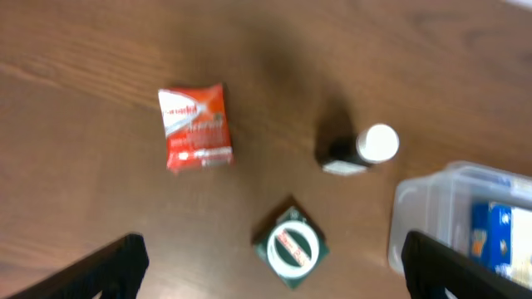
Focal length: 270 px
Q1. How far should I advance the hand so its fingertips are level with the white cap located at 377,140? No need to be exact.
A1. 15 cm

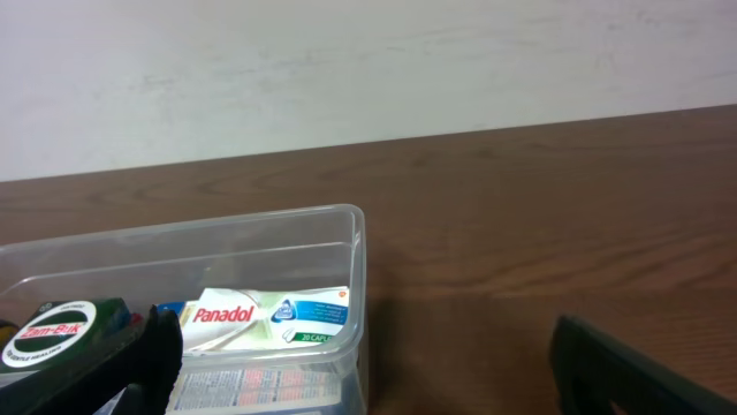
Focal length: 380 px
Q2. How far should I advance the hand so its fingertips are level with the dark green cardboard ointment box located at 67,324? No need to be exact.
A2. 13 cm

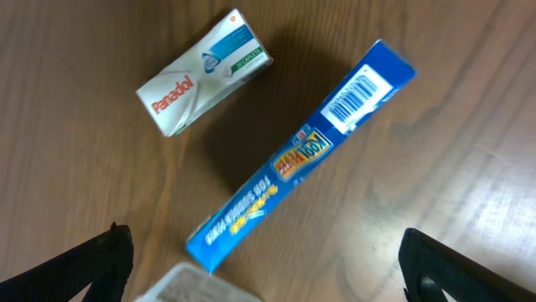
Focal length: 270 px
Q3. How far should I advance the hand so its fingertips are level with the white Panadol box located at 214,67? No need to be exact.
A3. 17 cm

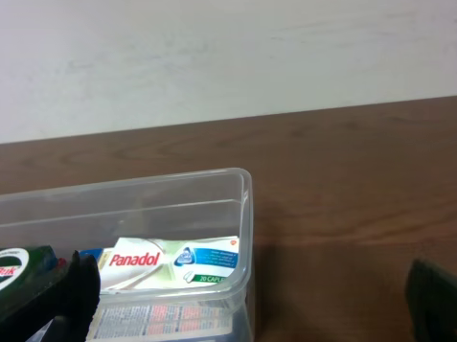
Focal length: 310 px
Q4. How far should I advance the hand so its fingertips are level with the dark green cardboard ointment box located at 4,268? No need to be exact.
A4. 13 cm

